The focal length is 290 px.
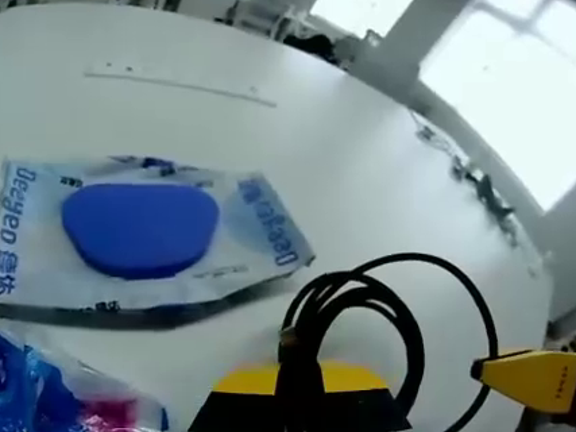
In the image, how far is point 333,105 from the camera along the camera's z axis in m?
0.579

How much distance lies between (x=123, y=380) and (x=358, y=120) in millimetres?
607

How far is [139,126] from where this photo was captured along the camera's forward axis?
0.244 metres

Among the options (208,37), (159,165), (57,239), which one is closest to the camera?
(57,239)

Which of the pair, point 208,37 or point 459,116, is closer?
point 208,37

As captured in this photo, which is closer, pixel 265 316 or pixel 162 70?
pixel 265 316

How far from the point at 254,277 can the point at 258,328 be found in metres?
0.032

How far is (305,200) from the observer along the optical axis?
28.7cm

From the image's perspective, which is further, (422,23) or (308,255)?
(422,23)

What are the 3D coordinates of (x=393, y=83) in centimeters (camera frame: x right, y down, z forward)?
(55.8, -72.6, 135.5)

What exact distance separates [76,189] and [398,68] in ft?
5.151

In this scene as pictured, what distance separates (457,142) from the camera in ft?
6.503

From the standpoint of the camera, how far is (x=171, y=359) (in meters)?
0.129

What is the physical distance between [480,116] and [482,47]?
0.663m

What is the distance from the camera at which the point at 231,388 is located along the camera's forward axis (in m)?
0.082

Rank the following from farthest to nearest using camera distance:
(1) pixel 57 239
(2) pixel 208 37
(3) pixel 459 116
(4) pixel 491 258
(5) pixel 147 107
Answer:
1. (3) pixel 459 116
2. (2) pixel 208 37
3. (4) pixel 491 258
4. (5) pixel 147 107
5. (1) pixel 57 239

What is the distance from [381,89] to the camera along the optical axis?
1.368 m

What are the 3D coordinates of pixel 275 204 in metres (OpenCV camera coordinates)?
(-0.009, -0.009, 0.216)

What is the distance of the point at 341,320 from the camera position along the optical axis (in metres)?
0.203

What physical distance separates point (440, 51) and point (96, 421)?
2.918 metres

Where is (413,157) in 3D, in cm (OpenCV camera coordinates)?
(29.9, -14.5, 63.3)

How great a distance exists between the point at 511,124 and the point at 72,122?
8.063 ft

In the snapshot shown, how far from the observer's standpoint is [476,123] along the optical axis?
6.094 feet
